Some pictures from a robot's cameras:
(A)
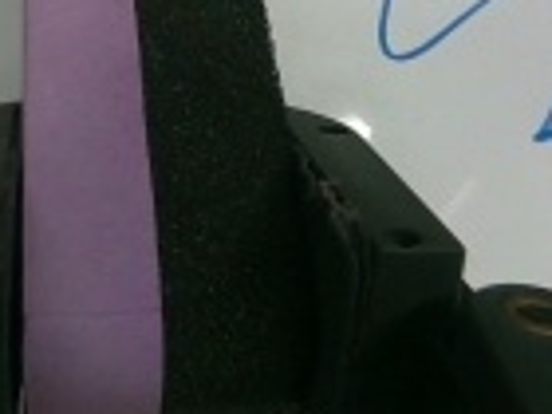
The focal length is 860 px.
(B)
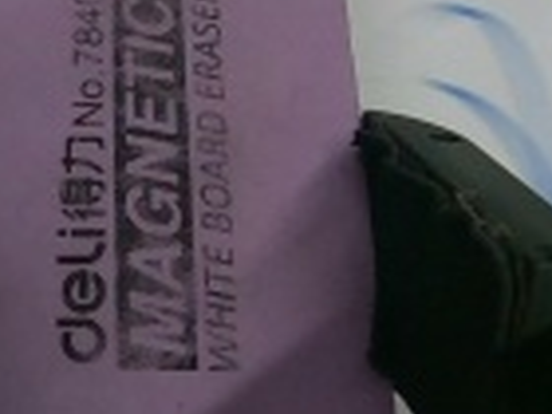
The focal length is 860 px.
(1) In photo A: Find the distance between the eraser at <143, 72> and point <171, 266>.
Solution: about 0.8 inches
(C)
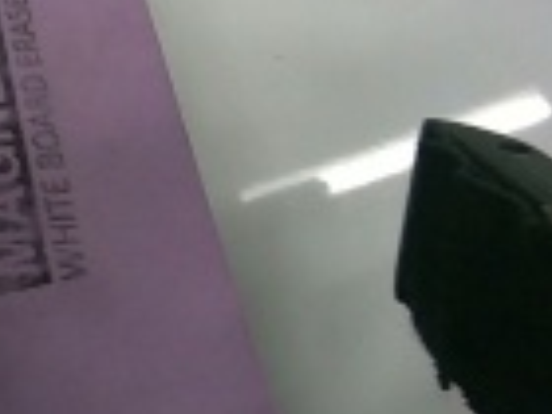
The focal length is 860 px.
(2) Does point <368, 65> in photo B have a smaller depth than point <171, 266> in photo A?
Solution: no
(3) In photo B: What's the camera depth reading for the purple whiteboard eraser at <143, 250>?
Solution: about 3.3 inches
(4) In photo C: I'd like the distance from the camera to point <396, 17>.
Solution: about 6.3 inches
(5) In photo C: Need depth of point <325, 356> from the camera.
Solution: about 5.2 inches
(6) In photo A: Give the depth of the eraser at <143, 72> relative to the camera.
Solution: about 3.2 inches
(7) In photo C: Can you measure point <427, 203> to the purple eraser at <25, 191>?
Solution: about 2.0 inches
